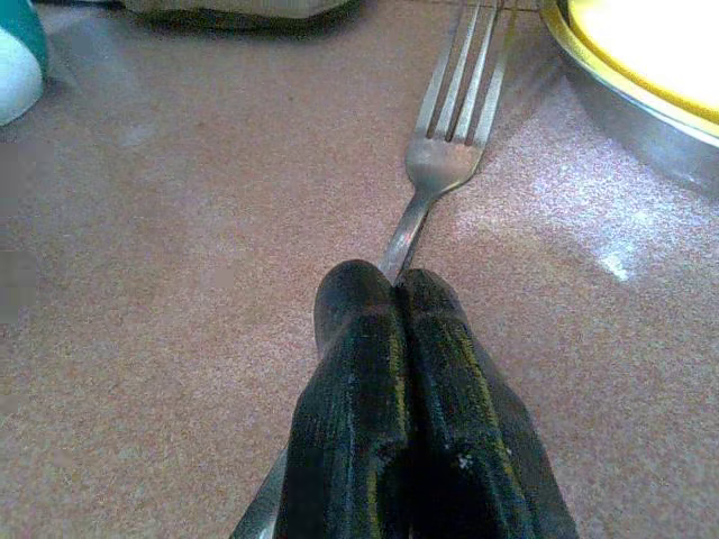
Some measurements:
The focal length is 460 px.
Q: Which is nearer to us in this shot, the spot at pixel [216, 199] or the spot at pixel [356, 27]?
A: The spot at pixel [216, 199]
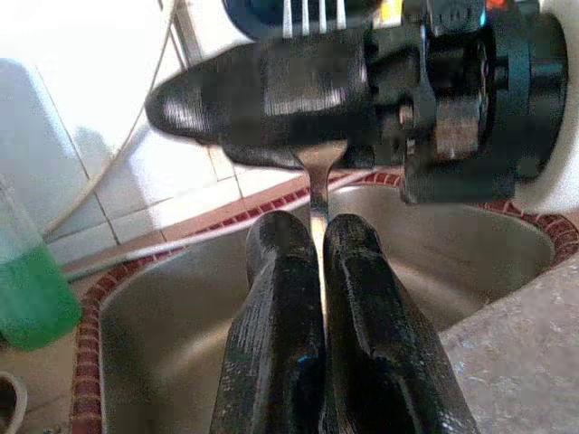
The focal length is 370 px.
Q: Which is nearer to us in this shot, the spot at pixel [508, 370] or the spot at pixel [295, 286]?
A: The spot at pixel [295, 286]
